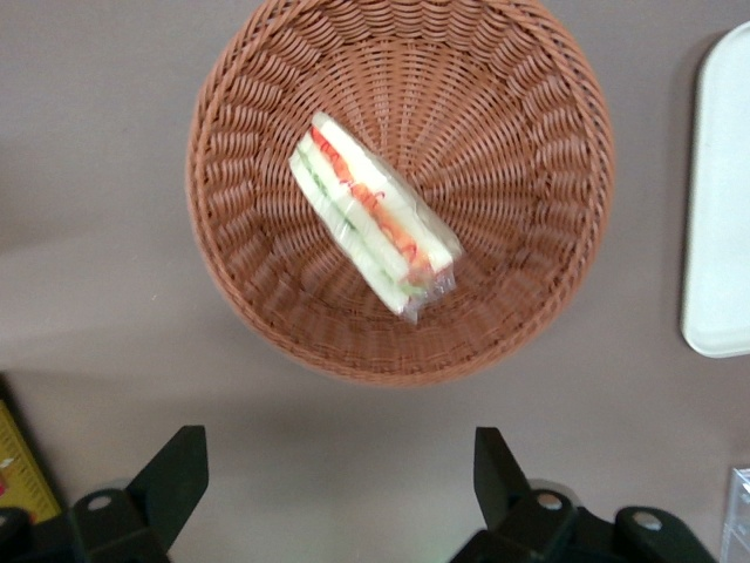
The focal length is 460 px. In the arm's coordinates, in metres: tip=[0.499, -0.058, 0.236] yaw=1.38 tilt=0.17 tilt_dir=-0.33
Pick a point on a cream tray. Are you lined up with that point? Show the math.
Cream tray: pixel (721, 199)
Where the gripper would land: (368, 258)
Gap right in the picture ≈ 0.284 m
Gap up in the picture ≈ 0.049 m
Picture right, in the arm's axes = (cos(yaw), sin(yaw)) = (cos(1.38), sin(1.38)) = (0.190, 0.982)
Picture up, in the arm's axes = (-sin(yaw), cos(yaw)) = (-0.982, 0.190)
Move = gap right * picture right + gap up * picture up = 0.284 * (0.190, 0.982) + 0.049 * (-0.982, 0.190) = (0.006, 0.288) m
Target = tip + move = (0.499, -0.058) + (0.006, 0.288) = (0.505, 0.230) m
Length of the move = sqrt(0.006^2 + 0.288^2) = 0.288 m
Lined up (within 0.02 m)? 0.288 >= 0.02, so no
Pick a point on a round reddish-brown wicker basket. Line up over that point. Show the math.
Round reddish-brown wicker basket: pixel (527, 176)
Where the gripper would land: (368, 258)
Gap right in the picture ≈ 0.123 m
Gap up in the picture ≈ 0.069 m
Picture right, in the arm's axes = (cos(yaw), sin(yaw)) = (cos(1.38), sin(1.38)) = (0.190, 0.982)
Picture up, in the arm's axes = (-sin(yaw), cos(yaw)) = (-0.982, 0.190)
Move = gap right * picture right + gap up * picture up = 0.123 * (0.190, 0.982) + 0.069 * (-0.982, 0.190) = (-0.044, 0.134) m
Target = tip + move = (0.499, -0.058) + (-0.044, 0.134) = (0.455, 0.076) m
Length of the move = sqrt((-0.044)^2 + 0.134^2) = 0.141 m
Lined up to begin with (within 0.02 m)? 0.141 >= 0.02, so no
